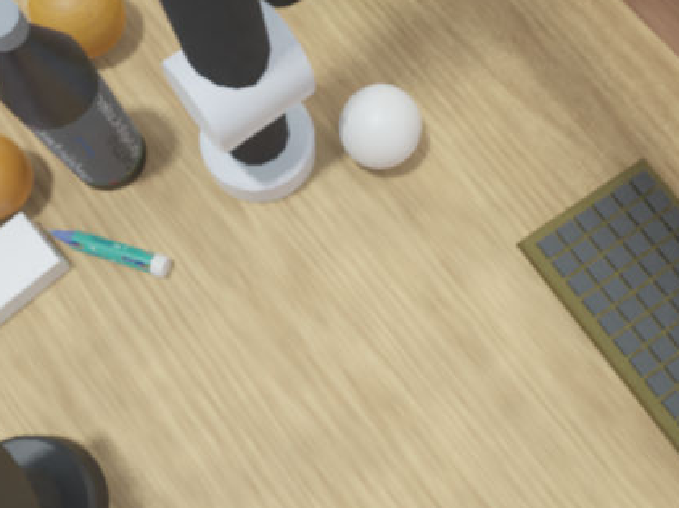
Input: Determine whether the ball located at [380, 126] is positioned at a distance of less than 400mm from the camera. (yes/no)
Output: no
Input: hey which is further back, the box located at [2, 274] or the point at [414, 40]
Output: point at [414, 40]
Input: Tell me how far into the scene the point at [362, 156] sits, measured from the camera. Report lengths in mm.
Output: 529
